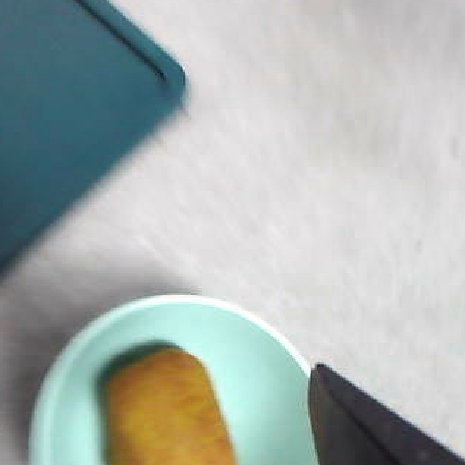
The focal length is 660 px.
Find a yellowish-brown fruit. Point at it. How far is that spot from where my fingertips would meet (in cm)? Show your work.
Where the fingertips would meet: pixel (160, 386), depth ≈ 12.3 cm
Yellowish-brown fruit: pixel (170, 453), depth ≈ 26.9 cm
Ahead = object depth − fingertip depth = 26.9 − 12.3 = 14.6 cm
Right of the fingertips ≈ 0.5 cm
Down from the fingertips ≈ 6.2 cm
Distance = √(ahead² + right² + down²) = √(14.6² + 0.5² + 6.2²) = 15.9 cm
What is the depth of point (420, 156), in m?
0.40
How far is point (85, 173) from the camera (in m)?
0.36
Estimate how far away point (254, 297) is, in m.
0.35
